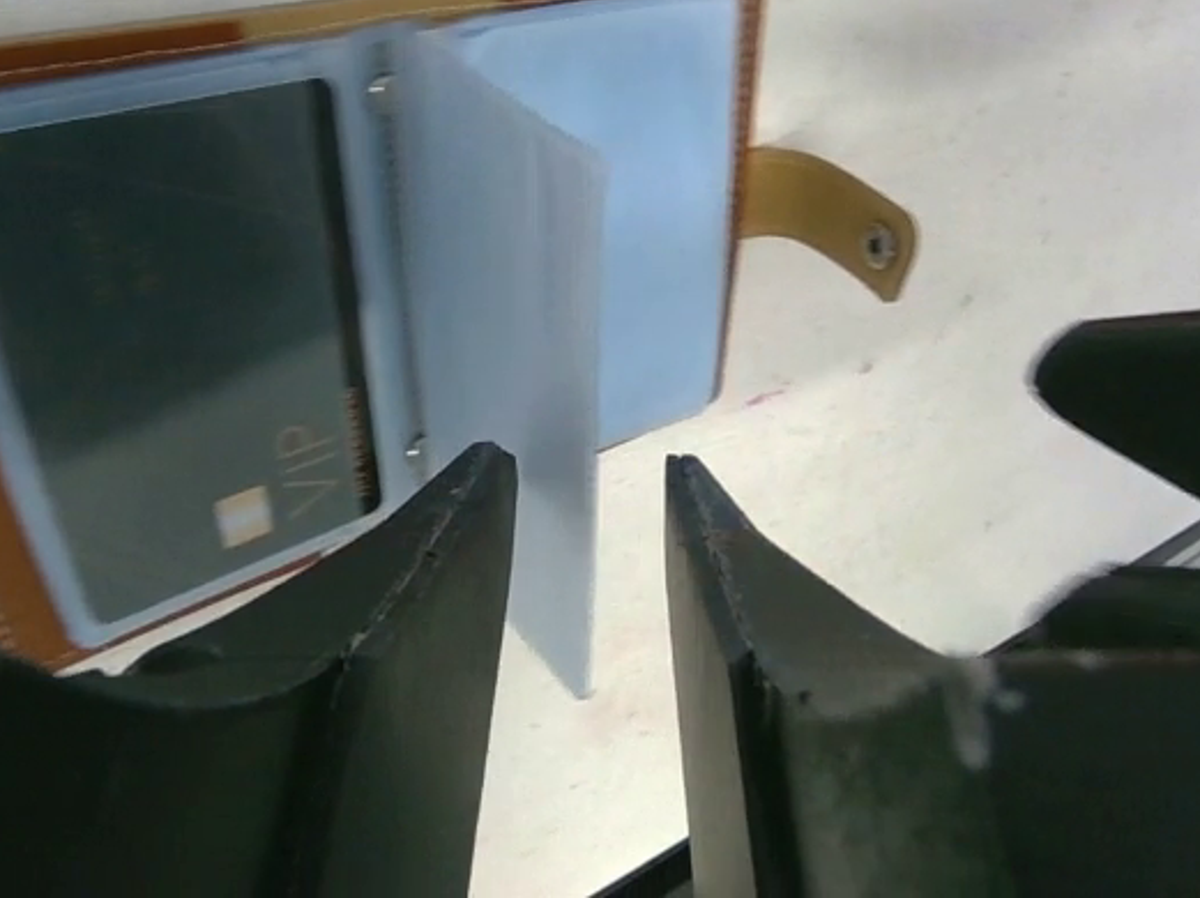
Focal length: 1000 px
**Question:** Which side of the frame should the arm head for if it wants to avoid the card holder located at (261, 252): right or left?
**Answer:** Right

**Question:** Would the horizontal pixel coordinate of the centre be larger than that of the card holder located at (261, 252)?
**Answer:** Yes

